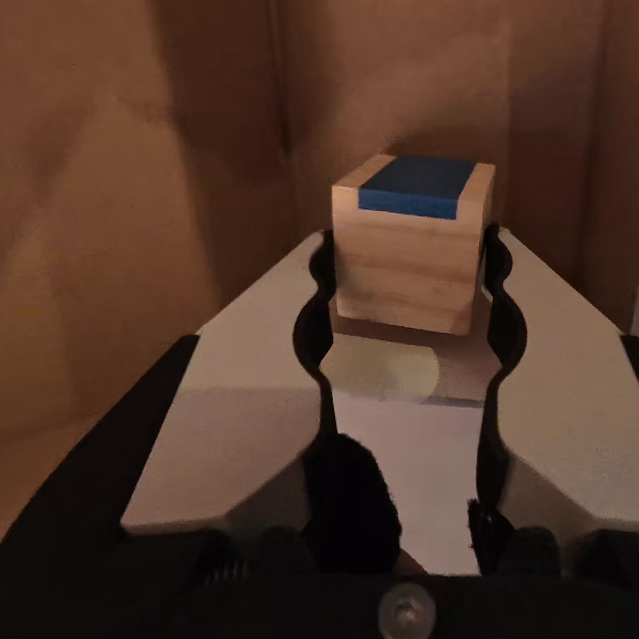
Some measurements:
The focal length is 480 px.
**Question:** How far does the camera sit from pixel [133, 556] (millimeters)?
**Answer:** 66

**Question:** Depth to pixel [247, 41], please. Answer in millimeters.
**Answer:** 137

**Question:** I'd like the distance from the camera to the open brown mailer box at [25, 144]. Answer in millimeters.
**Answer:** 110

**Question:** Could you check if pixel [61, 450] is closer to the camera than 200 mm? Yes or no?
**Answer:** Yes

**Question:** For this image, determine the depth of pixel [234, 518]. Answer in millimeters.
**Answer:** 68

